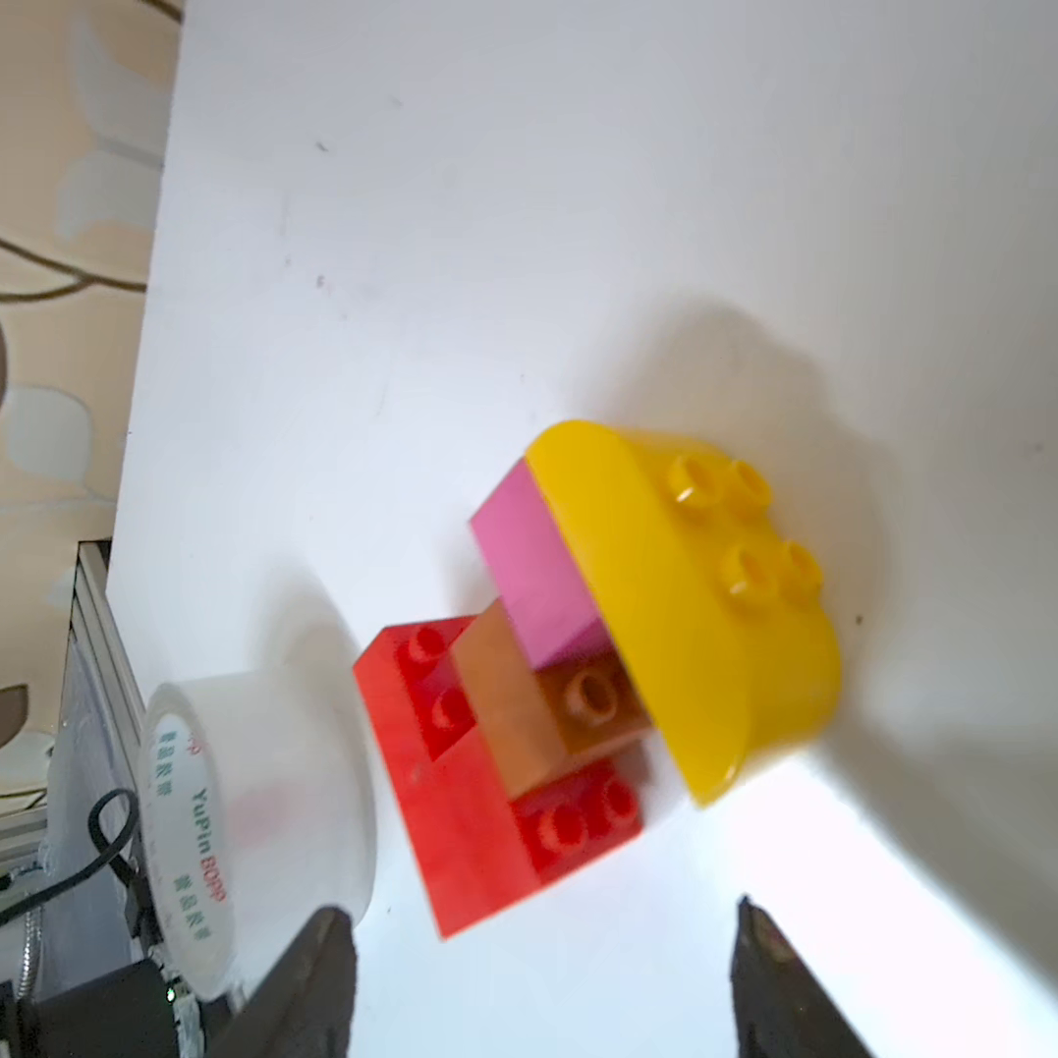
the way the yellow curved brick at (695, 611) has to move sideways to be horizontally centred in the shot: left.
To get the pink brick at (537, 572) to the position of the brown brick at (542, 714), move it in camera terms 0.0 inches right, 0.9 inches down and 0.1 inches forward.
